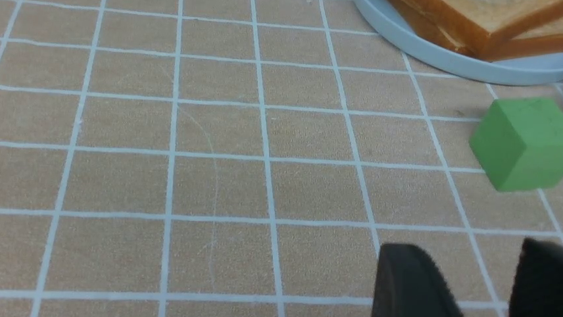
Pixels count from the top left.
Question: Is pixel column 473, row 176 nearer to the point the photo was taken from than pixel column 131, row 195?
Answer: no

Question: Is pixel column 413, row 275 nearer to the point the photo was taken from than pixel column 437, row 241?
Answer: yes

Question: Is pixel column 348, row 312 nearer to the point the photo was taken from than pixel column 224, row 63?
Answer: yes

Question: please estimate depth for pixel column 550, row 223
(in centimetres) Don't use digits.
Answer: thirty centimetres

